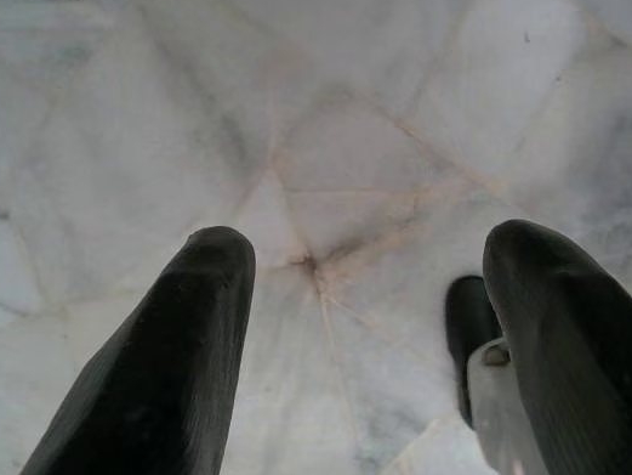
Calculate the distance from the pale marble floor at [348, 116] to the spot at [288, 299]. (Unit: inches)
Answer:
10.2 inches
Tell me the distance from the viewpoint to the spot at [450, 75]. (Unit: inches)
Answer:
25.5 inches
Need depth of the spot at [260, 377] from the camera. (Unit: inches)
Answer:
26.5 inches
